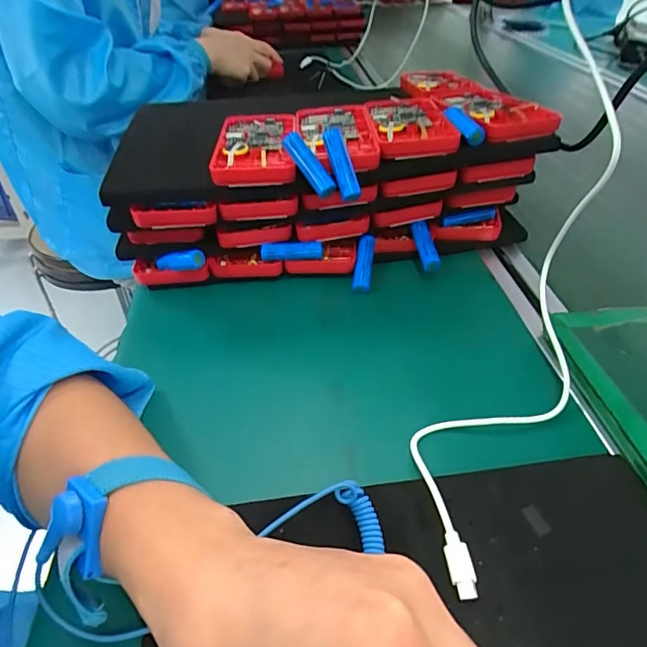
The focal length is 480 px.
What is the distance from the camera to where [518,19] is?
128.0cm

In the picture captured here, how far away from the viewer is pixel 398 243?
0.431 m

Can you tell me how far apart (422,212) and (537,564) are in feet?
0.916

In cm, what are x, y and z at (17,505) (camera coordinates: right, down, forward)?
(-14.7, 8.7, 23.1)

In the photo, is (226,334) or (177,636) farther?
(226,334)

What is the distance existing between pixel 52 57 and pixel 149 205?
0.408 meters

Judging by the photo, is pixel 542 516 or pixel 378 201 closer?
pixel 542 516

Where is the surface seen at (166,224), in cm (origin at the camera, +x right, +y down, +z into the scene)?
(-11.7, -7.4, 36.0)

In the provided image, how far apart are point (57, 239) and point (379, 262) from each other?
2.177ft

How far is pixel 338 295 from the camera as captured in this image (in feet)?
1.350

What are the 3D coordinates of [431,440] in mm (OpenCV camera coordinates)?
(65, 70, 290)

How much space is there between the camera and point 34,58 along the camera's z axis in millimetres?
602

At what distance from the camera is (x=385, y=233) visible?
1.390 feet

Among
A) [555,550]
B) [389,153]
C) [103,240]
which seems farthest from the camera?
[103,240]

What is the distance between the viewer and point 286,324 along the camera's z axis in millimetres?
414

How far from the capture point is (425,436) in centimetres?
29.0

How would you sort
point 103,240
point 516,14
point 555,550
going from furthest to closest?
point 516,14 > point 103,240 > point 555,550

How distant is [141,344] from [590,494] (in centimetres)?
34.3

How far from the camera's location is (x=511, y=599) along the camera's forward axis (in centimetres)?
21.2

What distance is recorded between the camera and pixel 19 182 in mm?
803

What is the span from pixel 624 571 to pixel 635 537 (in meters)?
0.020

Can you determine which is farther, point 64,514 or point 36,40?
point 36,40

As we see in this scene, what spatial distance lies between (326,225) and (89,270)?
63.8cm
